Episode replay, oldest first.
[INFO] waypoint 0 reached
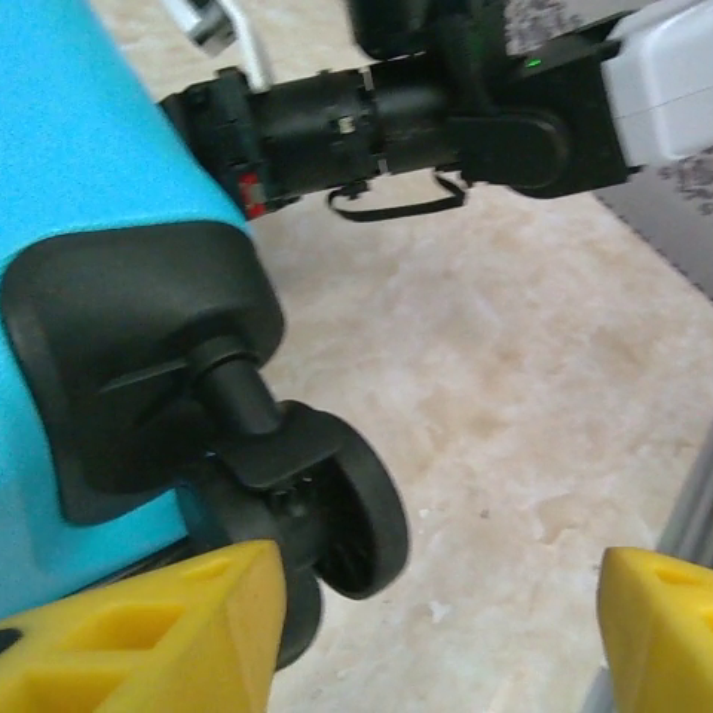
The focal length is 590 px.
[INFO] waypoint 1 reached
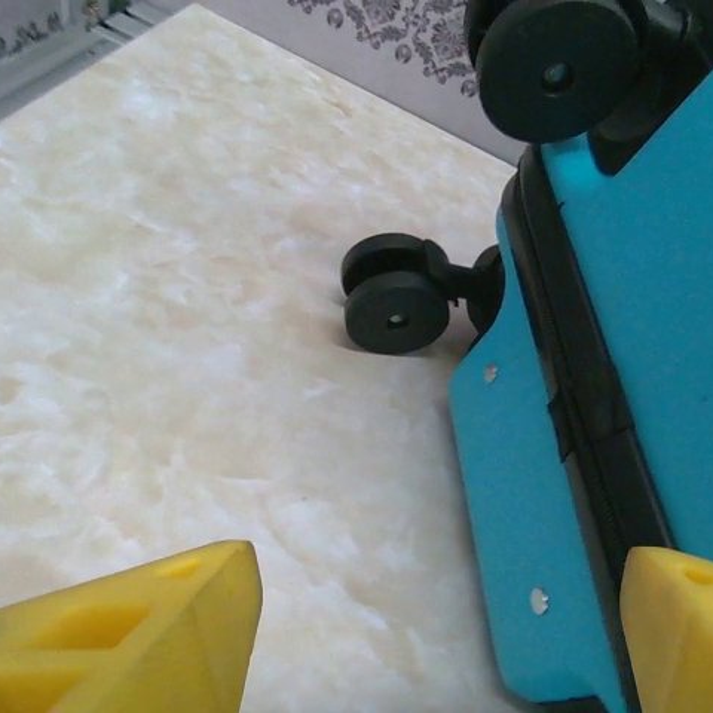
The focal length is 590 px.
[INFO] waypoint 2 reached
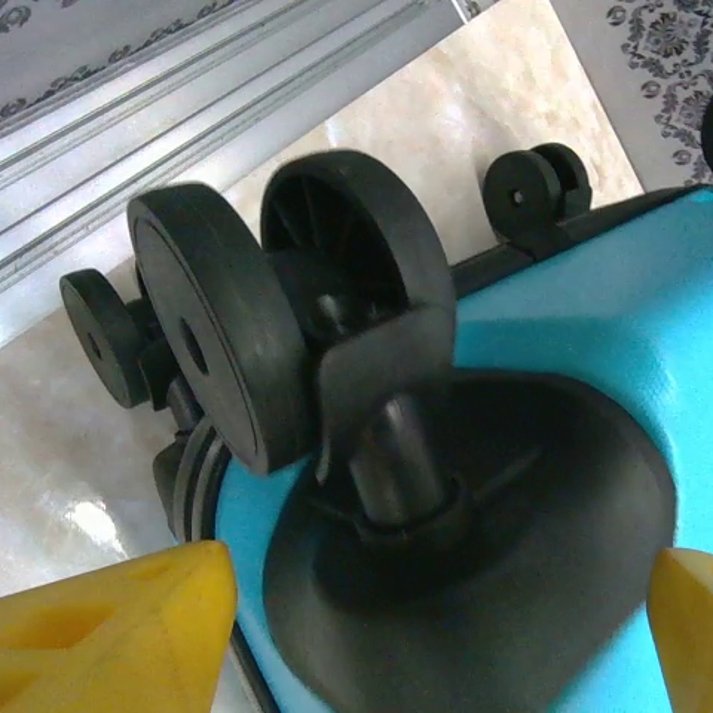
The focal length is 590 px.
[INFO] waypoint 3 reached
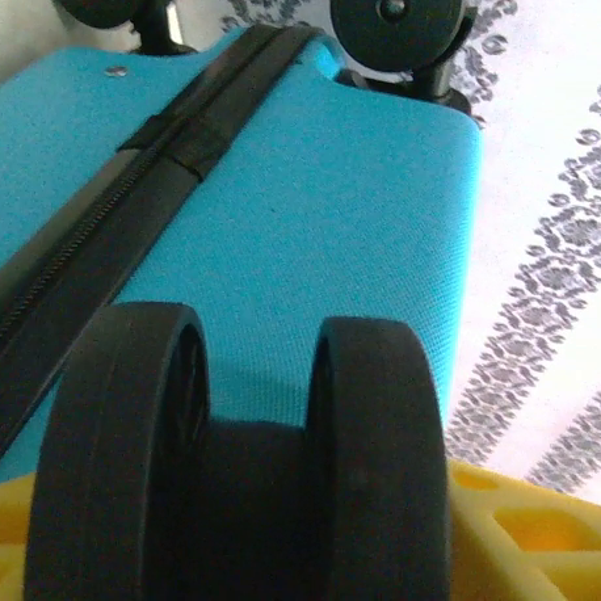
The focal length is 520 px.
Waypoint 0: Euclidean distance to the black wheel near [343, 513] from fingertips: 2.6 inches
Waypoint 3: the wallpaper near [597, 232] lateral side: Right
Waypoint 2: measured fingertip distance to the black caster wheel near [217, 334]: 2.0 inches
